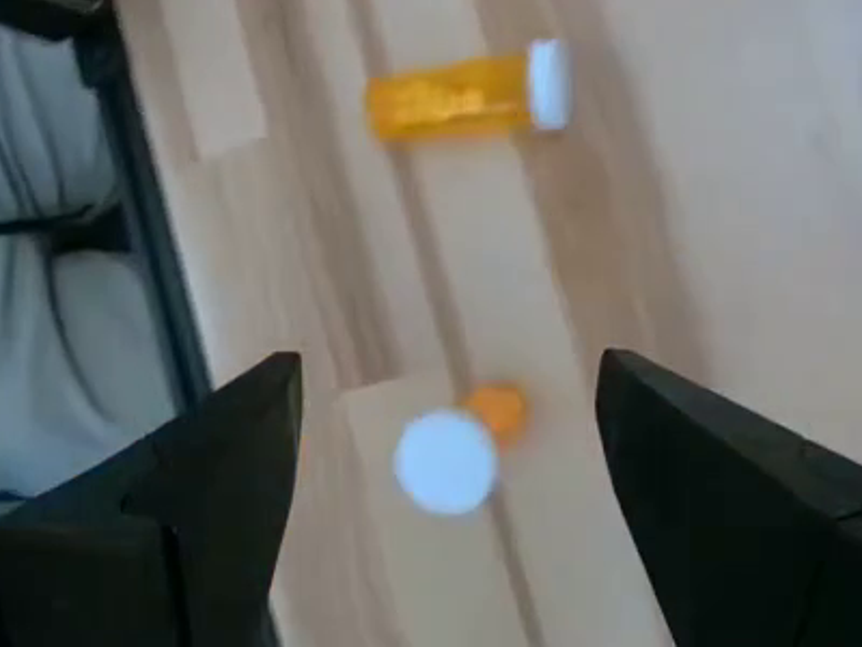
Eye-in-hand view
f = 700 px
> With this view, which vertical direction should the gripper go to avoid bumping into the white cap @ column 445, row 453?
up
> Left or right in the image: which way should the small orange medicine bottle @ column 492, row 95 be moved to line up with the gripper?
left
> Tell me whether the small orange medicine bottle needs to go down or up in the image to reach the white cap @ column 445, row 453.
down
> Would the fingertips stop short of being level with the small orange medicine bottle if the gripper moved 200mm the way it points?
No
